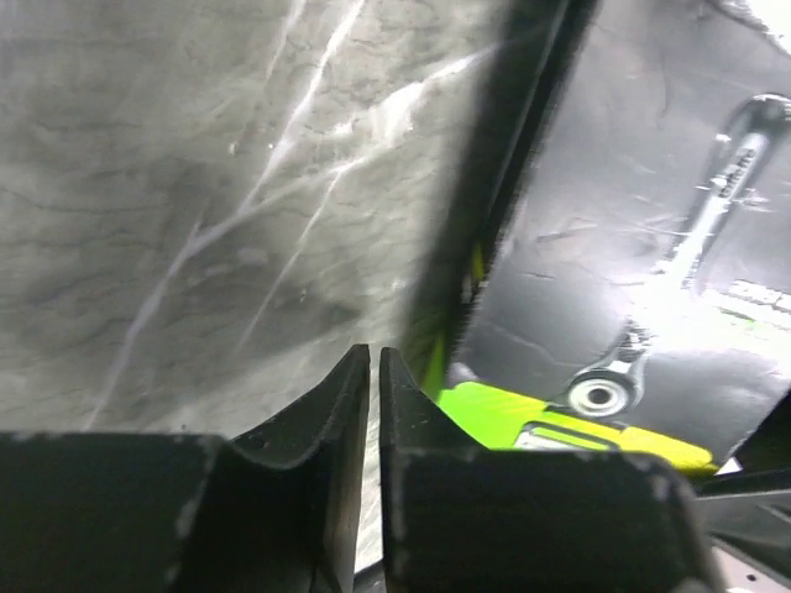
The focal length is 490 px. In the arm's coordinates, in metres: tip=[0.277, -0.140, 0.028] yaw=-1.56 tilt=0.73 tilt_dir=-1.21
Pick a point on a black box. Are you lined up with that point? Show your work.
Black box: at (627, 321)
Where the gripper would land if lowered straight down: (336, 323)
Error right in the picture ≈ 0.063 m
Error up in the picture ≈ 0.010 m
Picture right, in the arm's axes = (cos(yaw), sin(yaw)) = (cos(-1.56), sin(-1.56)) = (0.011, -1.000)
Picture up, in the arm's axes = (-sin(yaw), cos(yaw)) = (1.000, 0.011)
Move = error right × picture right + error up × picture up = 0.063 × (0.011, -1.000) + 0.010 × (1.000, 0.011) = (0.011, -0.063) m
Target = tip + move = (0.277, -0.140) + (0.011, -0.063) = (0.288, -0.203) m
Distance to move = √(0.011² + (-0.063)²) = 0.064 m
Lined up (within 0.02 m)? 0.064 ≥ 0.02, so no
